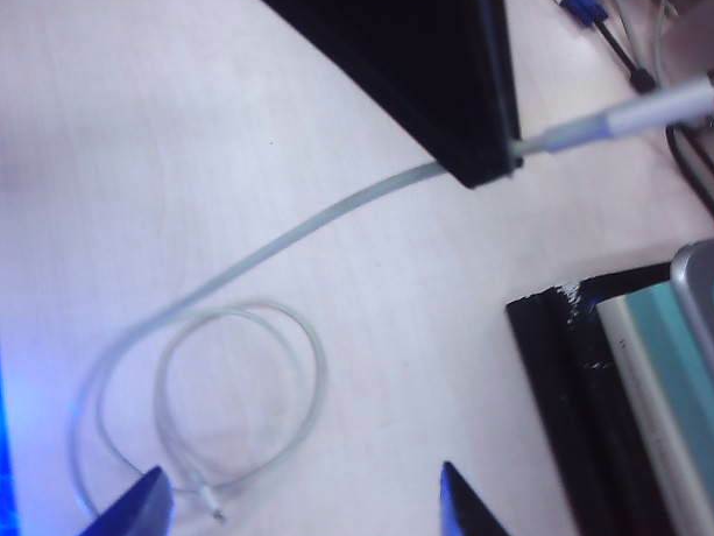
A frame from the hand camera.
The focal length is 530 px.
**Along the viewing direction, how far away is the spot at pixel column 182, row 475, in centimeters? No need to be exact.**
31 cm.

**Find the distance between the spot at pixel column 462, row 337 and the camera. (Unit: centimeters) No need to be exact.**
38 cm.

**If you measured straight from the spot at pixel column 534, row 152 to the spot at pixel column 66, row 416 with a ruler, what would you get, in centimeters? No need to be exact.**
30 cm.

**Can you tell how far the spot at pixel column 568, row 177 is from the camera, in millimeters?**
455 mm.

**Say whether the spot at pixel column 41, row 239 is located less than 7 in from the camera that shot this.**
No.

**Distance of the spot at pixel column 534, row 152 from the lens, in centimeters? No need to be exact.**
11 cm.

